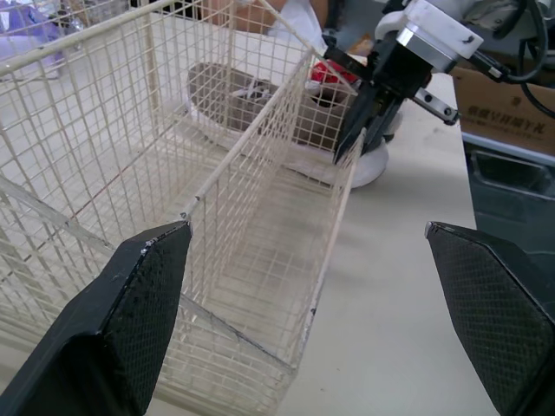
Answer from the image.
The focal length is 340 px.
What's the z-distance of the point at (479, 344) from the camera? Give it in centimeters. 7 centimeters.
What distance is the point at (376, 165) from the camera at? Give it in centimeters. 40 centimeters.
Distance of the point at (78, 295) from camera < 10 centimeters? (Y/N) Y.
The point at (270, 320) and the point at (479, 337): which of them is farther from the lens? The point at (270, 320).
